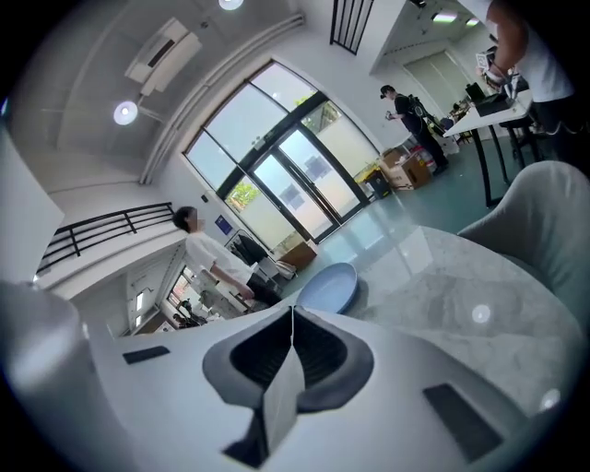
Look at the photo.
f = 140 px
Locate the blue plate and estimate the distance from the camera (centimeters).
Answer:
(329,289), 47 cm
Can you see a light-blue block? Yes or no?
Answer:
no
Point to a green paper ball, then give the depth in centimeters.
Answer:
no green paper ball in this image
